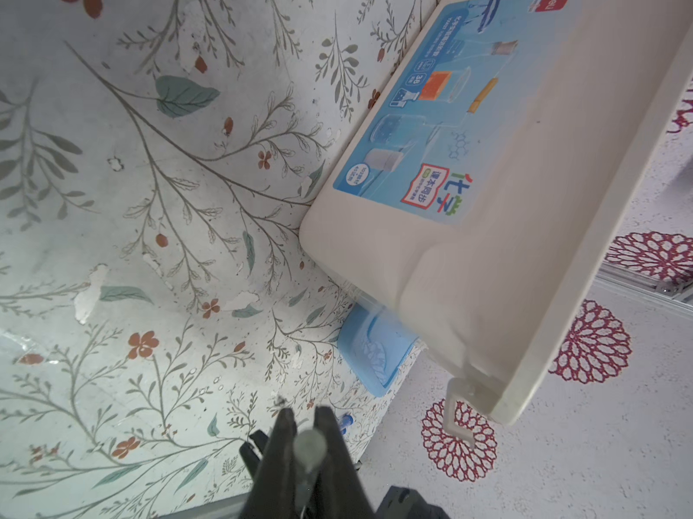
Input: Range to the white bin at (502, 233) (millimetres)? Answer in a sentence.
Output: The photo places the white bin at (502, 233) at a depth of 162 mm.
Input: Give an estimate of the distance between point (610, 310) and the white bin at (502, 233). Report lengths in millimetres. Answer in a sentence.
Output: Between point (610, 310) and the white bin at (502, 233), the distance is 883 mm.
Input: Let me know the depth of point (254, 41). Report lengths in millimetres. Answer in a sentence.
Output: From where the picture was taken, point (254, 41) is about 153 mm away.
